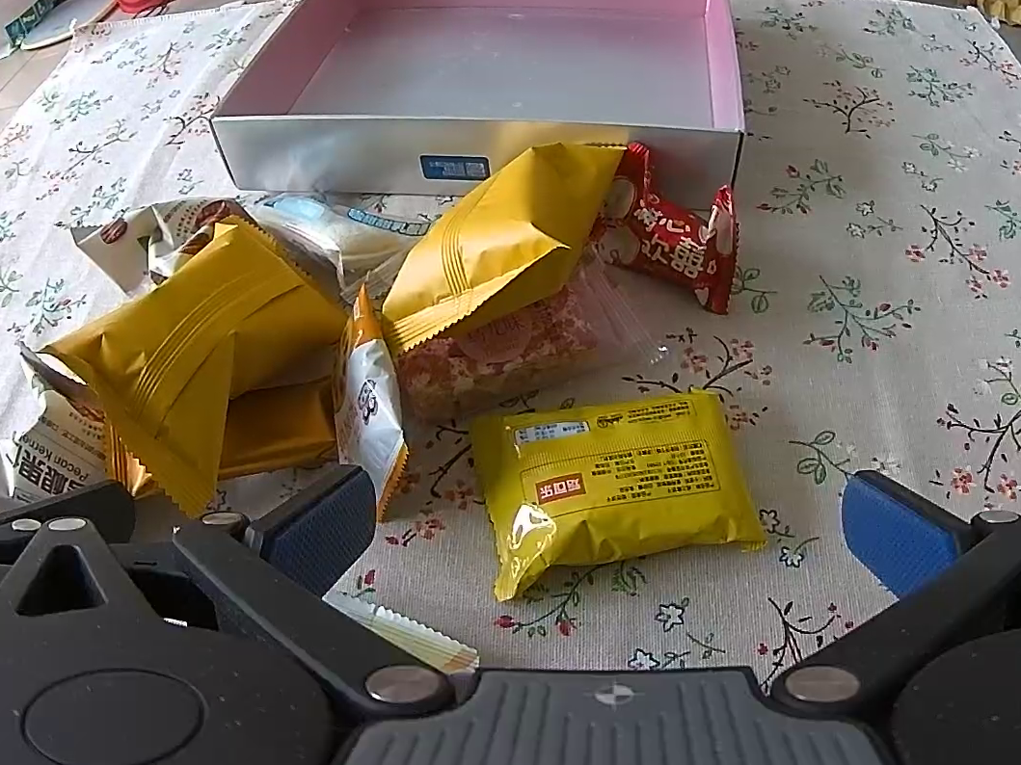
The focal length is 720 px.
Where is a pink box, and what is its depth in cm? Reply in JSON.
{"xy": [418, 67], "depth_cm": 40.2}
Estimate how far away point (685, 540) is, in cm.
21.1
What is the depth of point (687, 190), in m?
0.315
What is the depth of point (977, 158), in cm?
36.3
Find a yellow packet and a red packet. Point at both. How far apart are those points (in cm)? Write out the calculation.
Yellow packet: pixel (584, 486), depth ≈ 21.4 cm
Red packet: pixel (643, 233), depth ≈ 28.3 cm
Gap across the image ≈ 8.6 cm
Depth gap = 28.3 − 21.4 = 6.9 cm
Straight-line distance = √(gap across the image² + depth gap²) = √(8.6² + 6.9²) = 11.0 cm
